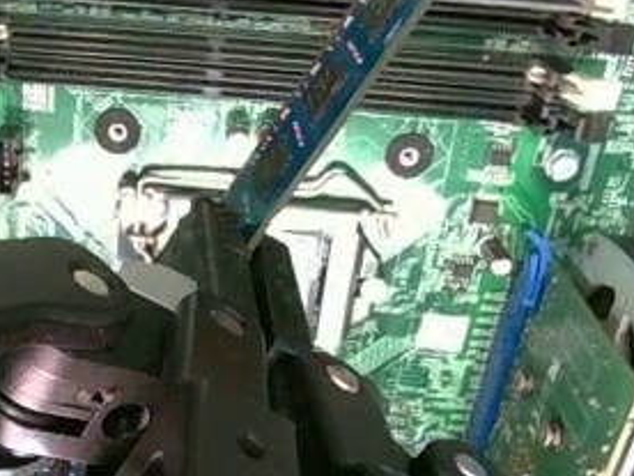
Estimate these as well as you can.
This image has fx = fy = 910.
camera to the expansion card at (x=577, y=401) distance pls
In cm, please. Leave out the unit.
21.9

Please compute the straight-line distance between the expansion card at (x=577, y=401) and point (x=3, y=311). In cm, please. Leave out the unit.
15.6

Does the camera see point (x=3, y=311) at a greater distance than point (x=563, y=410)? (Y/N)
N.

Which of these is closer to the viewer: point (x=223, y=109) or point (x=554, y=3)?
point (x=554, y=3)

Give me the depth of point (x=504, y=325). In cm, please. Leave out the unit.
26.4

